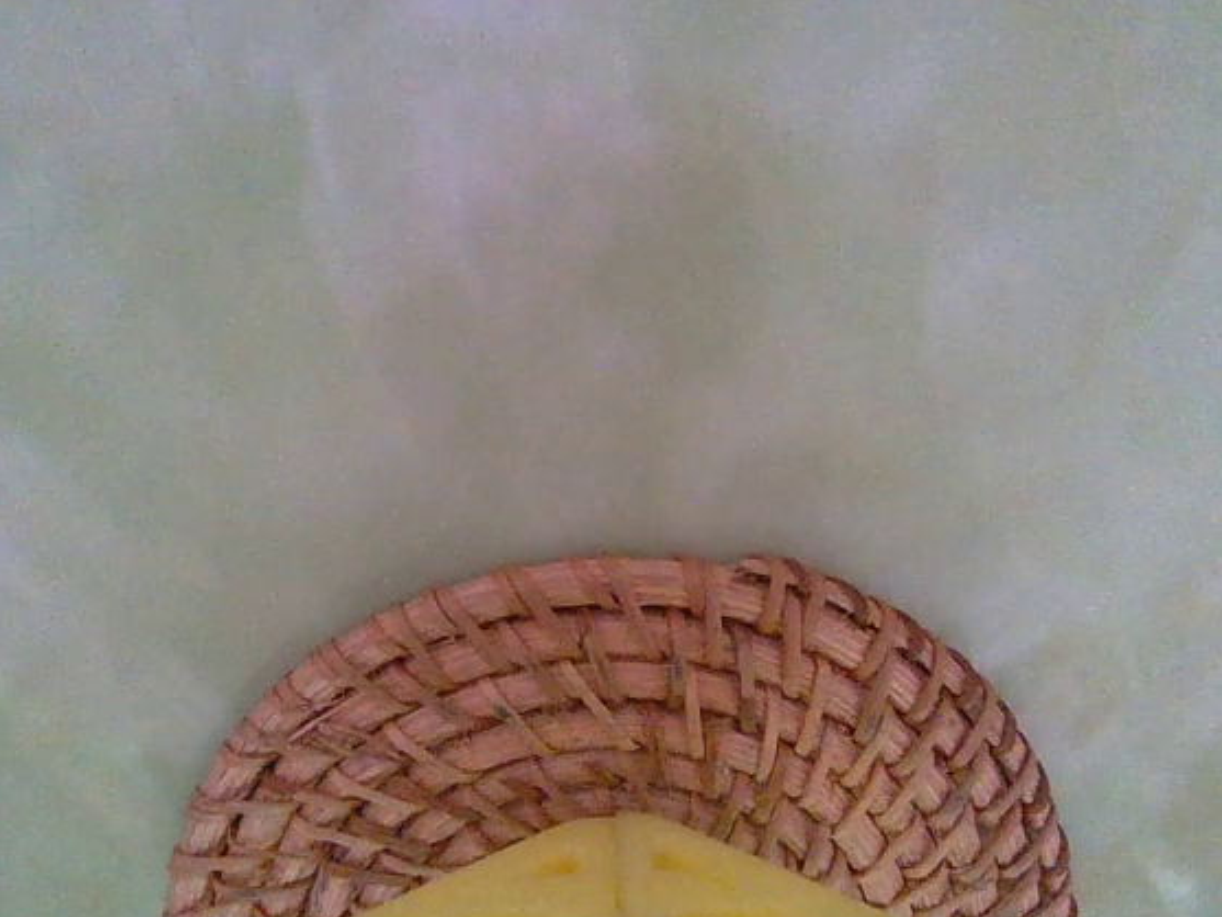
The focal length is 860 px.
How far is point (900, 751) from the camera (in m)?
0.092
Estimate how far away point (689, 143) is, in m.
0.078
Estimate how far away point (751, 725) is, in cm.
9.0
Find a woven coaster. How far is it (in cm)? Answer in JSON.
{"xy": [617, 698], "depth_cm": 8.9}
